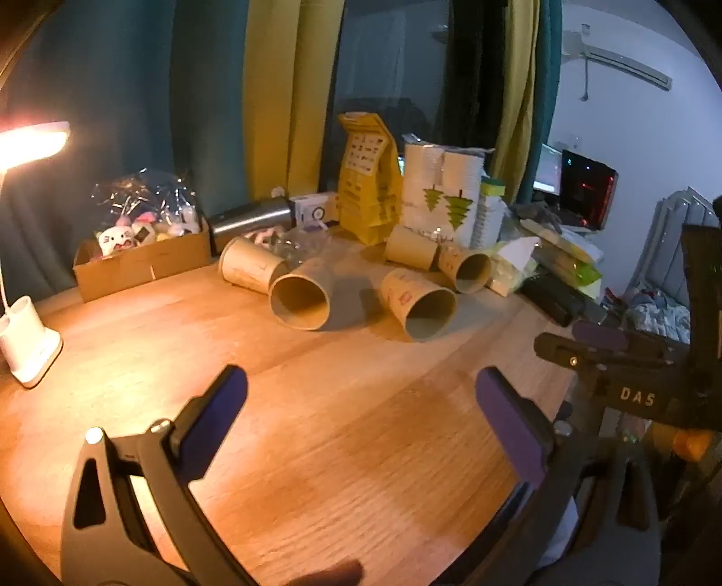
So how far away from us is the spot at pixel (x=288, y=461) in this picture in centimeters? -> 18.6
How far apart are the spot at pixel (x=288, y=461) and the spot at pixel (x=451, y=328) in real space, point to point in centimeters? -> 26.0
I'd like the distance from the camera to the spot at pixel (x=293, y=178). In centimeters, please. -> 53.4
the depth at the spot at pixel (x=336, y=470) in centimeters? -> 18.5
